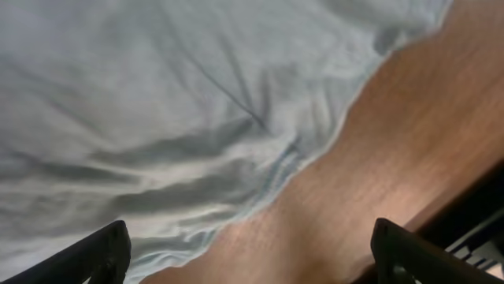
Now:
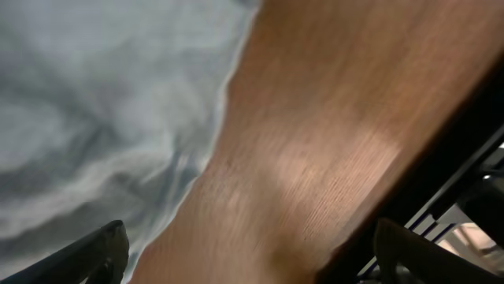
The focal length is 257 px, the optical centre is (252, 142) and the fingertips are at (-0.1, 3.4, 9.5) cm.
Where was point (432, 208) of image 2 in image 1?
[469, 241]
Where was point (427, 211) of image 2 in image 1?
[464, 243]
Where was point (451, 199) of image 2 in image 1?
[486, 237]
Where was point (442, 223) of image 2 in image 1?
[475, 256]
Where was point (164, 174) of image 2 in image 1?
[271, 166]
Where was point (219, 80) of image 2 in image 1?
[345, 101]
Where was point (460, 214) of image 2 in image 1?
[493, 252]
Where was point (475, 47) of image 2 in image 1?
out of view
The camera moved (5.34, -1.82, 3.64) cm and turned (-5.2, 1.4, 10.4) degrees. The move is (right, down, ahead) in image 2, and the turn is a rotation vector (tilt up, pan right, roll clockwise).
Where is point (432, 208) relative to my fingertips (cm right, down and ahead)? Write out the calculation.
Match in image 1: (469, 241)
Lens distortion: small
With the camera's turn undone = (469, 241) rotated by (5.2, -1.4, -10.4) degrees = (465, 176)
Disparity in x = 465 − 432 = 33 px
Pixels from centre = 465 − 252 = 213 px
Depth = (focal length × move right − pixels from centre × move ahead) ÷ disparity = (257 × 5.34 − 213 × 3.64) ÷ 33 = (1372.38 − 775.32) ÷ 33 = 597.06 ÷ 33 = 18.1 cm
Right of the camera ≈ 12.9 cm
Down from the camera ≈ 4.7 cm
Offset = (right, down, depth) − fingertips = (12.9, 4.7, 18.1) − (-0.1, 3.4, 9.5) = (13.0, 1.3, 8.6) cm
Would the fingertips close on that exact spot? no
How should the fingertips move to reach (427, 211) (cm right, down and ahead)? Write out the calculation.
Match in image 1: (464, 243)
Lens distortion: small
With the camera's turn undone = (464, 243) rotated by (5.2, -1.4, -10.4) degrees = (461, 178)
Disparity in x = 461 − 427 = 34 px
Pixels from centre = 461 − 252 = 209 px
Depth = (focal length × move right − pixels from centre × move ahead) ÷ disparity = (257 × 5.34 − 209 × 3.64) ÷ 34 = (1372.38 − 760.76) ÷ 34 = 611.62 ÷ 34 = 18.0 cm
Right of the camera ≈ 12.5 cm
Down from the camera ≈ 4.9 cm
Offset = (right, down, depth) − fingertips = (12.5, 4.9, 18.0) − (-0.1, 3.4, 9.5) = (12.6, 1.5, 8.5) cm
Would the fingertips close on that exact spot? no
